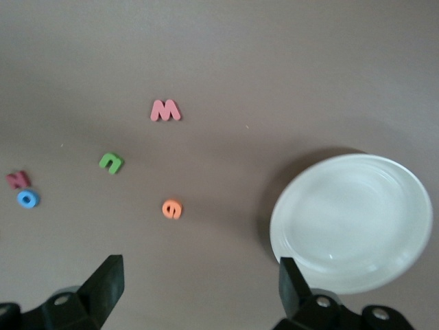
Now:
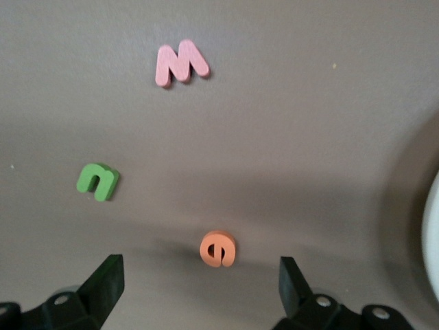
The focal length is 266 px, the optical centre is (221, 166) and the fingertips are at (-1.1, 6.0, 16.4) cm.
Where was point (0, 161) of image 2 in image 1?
[55, 140]
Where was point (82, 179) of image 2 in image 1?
[103, 161]
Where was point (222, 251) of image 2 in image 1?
[174, 210]
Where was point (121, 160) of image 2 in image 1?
[125, 153]
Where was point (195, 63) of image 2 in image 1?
[173, 112]
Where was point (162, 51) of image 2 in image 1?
[156, 102]
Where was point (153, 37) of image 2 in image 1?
[152, 92]
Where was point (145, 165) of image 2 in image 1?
[139, 158]
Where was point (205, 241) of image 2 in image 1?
[166, 204]
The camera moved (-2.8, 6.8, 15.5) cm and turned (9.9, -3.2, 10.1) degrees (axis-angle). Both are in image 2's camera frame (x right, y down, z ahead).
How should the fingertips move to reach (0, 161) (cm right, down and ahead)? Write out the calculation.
Match in image 1: (55, 140)
Lens distortion: small
Corrected for the turn = (55, 140) rotated by (-9.9, 3.2, -10.1) degrees = (76, 213)
Shift in x = 76 − 0 = 76 px
Pixels from centre = 76 − 221 = -145 px
Depth = (focal length × move right − pixels from centre × move ahead) ÷ shift = (266 × (-2.8) − (-145) × 15.5) ÷ 76 = (-744.8 − (-2247.5)) ÷ 76 = 1502.7 ÷ 76 = 19.8 cm
Right of the camera ≈ -16.7 cm
Down from the camera ≈ -0.4 cm
Offset = (right, down, depth) − fingertips = (-16.7, -0.4, 19.8) − (-1.1, 6.0, 16.4) = (-15.6, -6.4, 3.4) cm
Would closing now pinch that exact spot? no
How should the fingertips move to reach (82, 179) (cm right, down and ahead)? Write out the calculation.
Match in image 1: (103, 161)
Lens distortion: small
Corrected for the turn = (103, 161) rotated by (-9.9, 3.2, -10.1) degrees = (123, 226)
Shift in y = 226 − 179 = 47 px
Pixels from centre = 226 − 166 = 60 px
Depth = (focal length × move down − pixels from centre × move ahead) ÷ shift = (266 × 6.8 − 60 × 15.5) ÷ 47 = (1808.8 − 930) ÷ 47 = 878.8 ÷ 47 = 18.7 cm
Right of the camera = (x − centre x) × depth ÷ focal length = (82 − 221) × 18.7 ÷ 266 = -9.8 cm
Down from the camera = (y − centre y) × depth ÷ focal length = (179 − 166) × 18.7 ÷ 266 = 0.9 cm
Offset = (right, down, depth) − fingertips = (-9.8, 0.9, 18.7) − (-1.1, 6.0, 16.4) = (-8.7, -5.1, 2.3) cm
Would closing now pinch that exact spot? no
